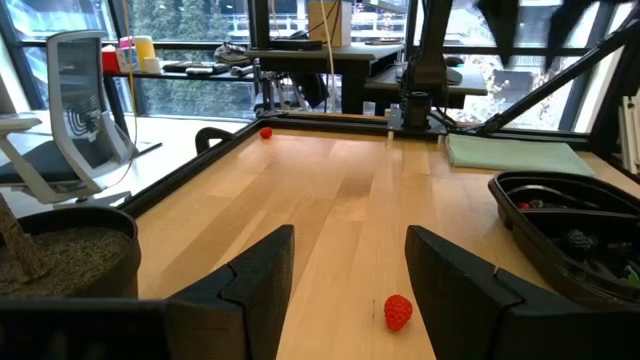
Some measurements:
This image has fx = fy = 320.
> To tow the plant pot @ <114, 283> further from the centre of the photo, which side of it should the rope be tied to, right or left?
left
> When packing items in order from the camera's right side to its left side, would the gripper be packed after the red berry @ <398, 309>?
yes
